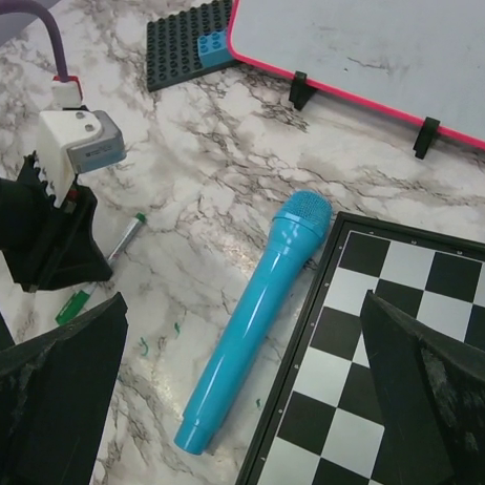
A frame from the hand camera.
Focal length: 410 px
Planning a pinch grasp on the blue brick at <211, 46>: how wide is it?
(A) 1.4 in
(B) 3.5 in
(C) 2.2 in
A

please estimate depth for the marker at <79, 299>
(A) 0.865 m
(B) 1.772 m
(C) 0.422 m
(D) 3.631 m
C

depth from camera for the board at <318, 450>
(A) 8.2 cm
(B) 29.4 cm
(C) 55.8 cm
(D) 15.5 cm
B

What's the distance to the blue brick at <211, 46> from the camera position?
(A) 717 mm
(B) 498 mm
B

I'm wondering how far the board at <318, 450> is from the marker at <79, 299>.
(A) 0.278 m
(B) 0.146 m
A

